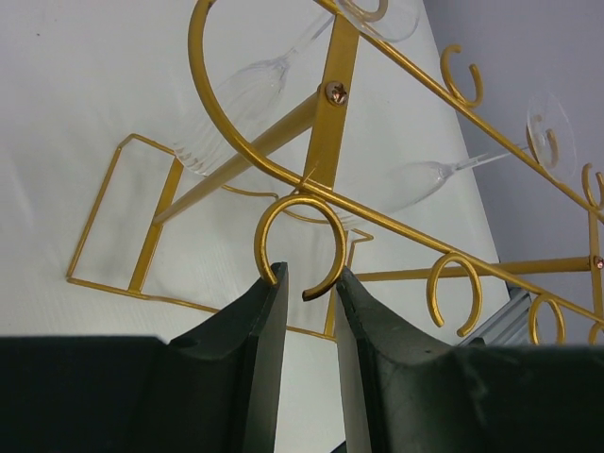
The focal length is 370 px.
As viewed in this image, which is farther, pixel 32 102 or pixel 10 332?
pixel 32 102

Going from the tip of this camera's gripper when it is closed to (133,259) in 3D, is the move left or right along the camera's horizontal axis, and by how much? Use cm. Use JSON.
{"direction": "left", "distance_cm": 18.4}

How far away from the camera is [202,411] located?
0.052 meters

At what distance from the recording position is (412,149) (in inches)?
26.13

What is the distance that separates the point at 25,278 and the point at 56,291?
2.7 cm

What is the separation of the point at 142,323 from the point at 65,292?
7.9cm

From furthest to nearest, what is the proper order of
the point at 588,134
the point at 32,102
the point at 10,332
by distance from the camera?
the point at 588,134 → the point at 32,102 → the point at 10,332

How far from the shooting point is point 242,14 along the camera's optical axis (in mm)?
504

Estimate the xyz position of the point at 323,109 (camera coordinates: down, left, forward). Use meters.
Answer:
(-0.043, -0.006, 0.133)

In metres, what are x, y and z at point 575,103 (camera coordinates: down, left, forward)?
(-0.221, -0.479, 0.650)

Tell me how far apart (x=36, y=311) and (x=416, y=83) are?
26.72 inches

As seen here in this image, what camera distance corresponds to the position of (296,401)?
0.474 meters

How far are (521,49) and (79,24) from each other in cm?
72.8

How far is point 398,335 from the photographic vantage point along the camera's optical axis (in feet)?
0.258

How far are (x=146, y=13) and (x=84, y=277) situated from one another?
311 mm

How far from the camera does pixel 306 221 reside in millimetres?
518

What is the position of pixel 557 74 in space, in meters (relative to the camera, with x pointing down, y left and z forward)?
(-0.277, -0.454, 0.661)

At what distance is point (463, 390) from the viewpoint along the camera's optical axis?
3.2 centimetres

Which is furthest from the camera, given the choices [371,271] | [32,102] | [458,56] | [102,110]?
[458,56]

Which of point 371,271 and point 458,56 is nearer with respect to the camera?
point 371,271

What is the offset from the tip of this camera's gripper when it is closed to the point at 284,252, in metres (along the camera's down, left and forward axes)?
(0.014, 0.031, 0.343)

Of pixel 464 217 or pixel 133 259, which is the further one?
pixel 464 217

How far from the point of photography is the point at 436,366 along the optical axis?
0.126 feet

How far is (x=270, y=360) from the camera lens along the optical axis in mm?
101

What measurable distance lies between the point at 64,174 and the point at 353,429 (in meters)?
0.389

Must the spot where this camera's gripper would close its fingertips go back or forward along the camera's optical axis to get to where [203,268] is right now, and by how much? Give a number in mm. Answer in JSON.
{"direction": "forward", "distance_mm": 280}

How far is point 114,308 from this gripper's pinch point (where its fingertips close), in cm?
30.5
